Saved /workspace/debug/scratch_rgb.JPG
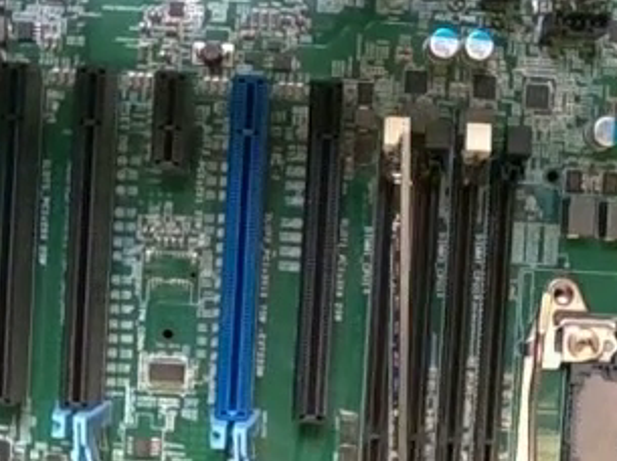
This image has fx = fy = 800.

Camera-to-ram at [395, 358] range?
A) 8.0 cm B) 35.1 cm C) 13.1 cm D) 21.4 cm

D) 21.4 cm

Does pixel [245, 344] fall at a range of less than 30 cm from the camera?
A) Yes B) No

A) Yes

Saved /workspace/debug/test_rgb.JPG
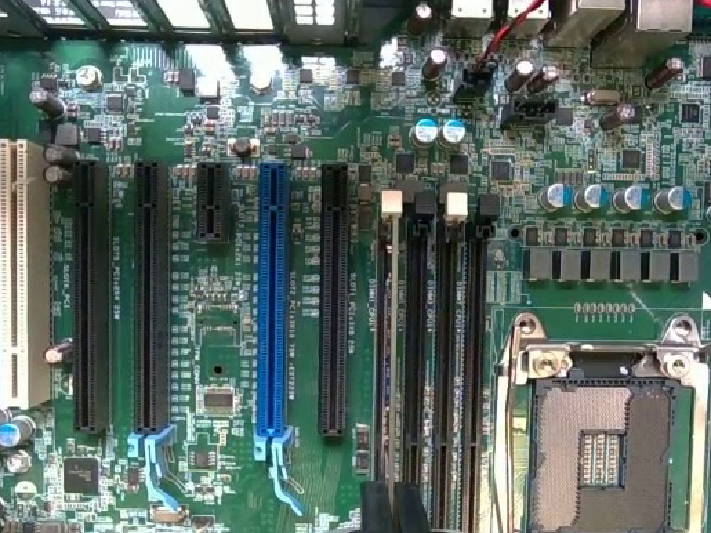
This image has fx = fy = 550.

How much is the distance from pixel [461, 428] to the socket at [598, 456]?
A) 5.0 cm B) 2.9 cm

A) 5.0 cm

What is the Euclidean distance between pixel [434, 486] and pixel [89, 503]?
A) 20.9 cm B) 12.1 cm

B) 12.1 cm

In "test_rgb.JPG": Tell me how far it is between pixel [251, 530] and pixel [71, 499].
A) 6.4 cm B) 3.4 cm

A) 6.4 cm

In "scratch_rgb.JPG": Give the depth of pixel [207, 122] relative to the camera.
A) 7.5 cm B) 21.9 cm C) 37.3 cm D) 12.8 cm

B) 21.9 cm

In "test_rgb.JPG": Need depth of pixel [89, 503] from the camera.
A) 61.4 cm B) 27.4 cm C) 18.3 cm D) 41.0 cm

C) 18.3 cm

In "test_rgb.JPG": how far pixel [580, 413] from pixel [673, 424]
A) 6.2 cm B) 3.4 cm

B) 3.4 cm

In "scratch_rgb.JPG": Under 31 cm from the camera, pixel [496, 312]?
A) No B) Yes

B) Yes

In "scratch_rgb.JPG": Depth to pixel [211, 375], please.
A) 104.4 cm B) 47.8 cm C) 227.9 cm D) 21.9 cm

D) 21.9 cm

